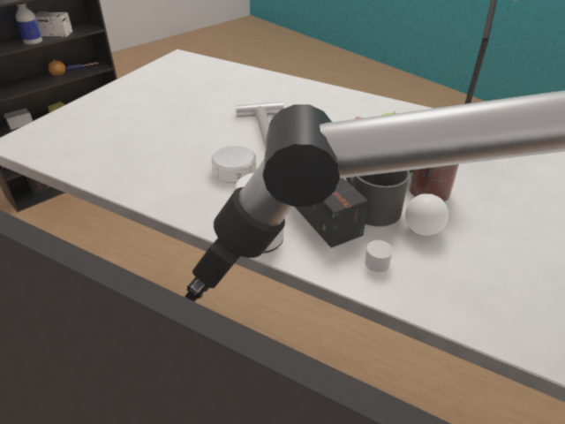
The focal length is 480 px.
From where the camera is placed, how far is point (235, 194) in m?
0.46

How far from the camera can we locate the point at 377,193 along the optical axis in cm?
76.4

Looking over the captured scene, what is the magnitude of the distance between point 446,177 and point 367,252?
0.706 feet

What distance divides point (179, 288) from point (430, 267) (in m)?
1.27

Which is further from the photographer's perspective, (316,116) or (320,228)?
(320,228)

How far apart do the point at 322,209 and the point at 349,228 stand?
0.05 m

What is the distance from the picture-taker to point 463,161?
16.09 inches

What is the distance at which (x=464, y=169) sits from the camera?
0.94m

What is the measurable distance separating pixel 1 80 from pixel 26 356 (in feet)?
6.01

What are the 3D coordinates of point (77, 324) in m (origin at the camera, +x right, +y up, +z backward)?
(-0.184, -0.101, -0.430)

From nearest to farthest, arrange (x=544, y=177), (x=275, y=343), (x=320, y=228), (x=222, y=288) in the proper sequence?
(x=275, y=343) → (x=320, y=228) → (x=544, y=177) → (x=222, y=288)

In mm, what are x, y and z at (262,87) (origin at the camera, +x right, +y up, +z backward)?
(-51, 317, -1226)

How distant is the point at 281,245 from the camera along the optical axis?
764 millimetres

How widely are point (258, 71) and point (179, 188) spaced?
556 millimetres

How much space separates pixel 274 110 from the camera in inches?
43.25

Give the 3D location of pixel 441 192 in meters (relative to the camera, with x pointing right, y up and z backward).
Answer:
(0.277, 0.035, -0.834)

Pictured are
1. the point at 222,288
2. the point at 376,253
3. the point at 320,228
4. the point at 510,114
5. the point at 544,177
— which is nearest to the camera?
the point at 510,114

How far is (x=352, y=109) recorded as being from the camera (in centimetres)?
113.3

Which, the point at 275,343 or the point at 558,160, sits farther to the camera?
the point at 558,160

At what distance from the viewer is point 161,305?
1.115 ft

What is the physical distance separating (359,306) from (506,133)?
14.23 inches

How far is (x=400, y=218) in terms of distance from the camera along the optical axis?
2.698ft
